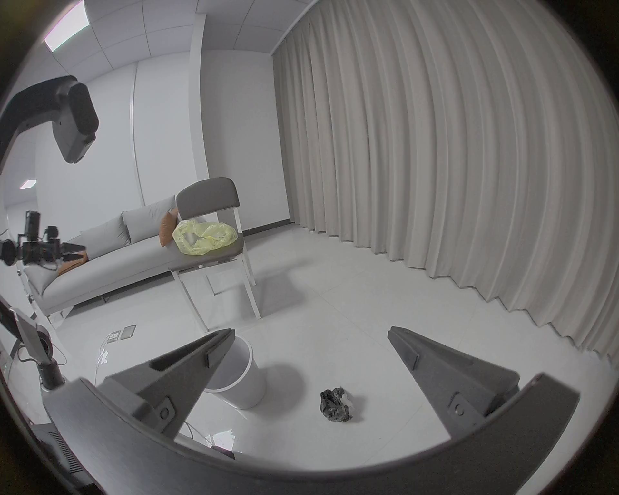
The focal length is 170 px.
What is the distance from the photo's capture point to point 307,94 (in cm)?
150.6

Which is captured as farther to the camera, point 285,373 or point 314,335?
point 314,335

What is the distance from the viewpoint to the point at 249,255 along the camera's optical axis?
5.855 feet

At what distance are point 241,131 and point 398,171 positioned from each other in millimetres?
2163

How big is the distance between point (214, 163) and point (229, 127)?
554mm

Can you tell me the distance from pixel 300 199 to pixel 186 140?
1773mm

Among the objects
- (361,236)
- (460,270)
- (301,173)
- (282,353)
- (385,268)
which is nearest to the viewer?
(282,353)

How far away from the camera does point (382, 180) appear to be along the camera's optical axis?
120.4cm

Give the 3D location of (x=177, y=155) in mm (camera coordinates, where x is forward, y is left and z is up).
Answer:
(1646, 1713, 1195)

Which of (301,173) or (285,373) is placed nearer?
(285,373)

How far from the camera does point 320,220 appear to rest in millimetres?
2063

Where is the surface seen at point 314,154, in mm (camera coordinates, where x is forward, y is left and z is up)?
(1767, -61, 1073)

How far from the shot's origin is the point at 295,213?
8.393 feet

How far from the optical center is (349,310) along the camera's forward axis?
88.9cm

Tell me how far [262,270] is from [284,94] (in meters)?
2.398

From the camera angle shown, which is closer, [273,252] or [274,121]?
[273,252]

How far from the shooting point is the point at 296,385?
54.4 centimetres

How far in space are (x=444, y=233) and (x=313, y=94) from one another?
190.8 cm

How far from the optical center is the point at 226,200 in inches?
37.69

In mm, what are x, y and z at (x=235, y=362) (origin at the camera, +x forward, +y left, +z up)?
(573, 303, -470)

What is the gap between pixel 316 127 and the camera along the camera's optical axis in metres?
1.627

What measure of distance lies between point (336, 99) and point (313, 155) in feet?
2.175

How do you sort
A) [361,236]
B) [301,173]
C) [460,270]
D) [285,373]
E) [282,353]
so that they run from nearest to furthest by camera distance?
[285,373] → [282,353] → [460,270] → [361,236] → [301,173]
